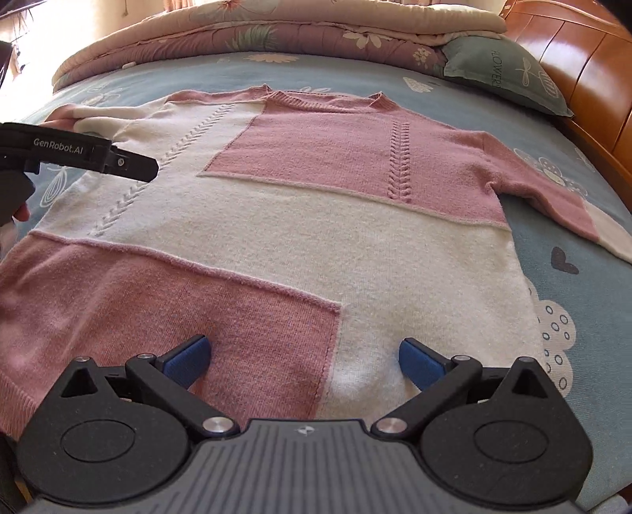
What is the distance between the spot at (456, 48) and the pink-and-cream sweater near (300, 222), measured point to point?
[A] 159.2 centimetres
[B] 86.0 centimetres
B
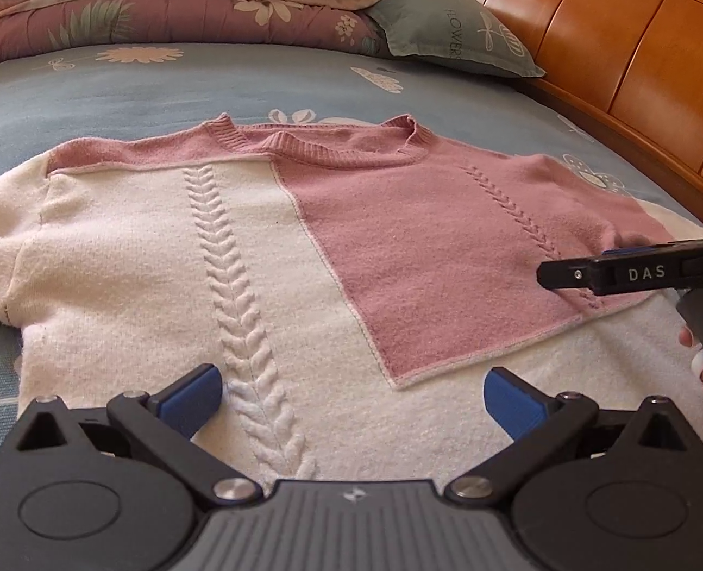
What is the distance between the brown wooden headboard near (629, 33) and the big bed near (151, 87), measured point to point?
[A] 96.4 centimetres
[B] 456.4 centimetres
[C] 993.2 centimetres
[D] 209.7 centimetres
A
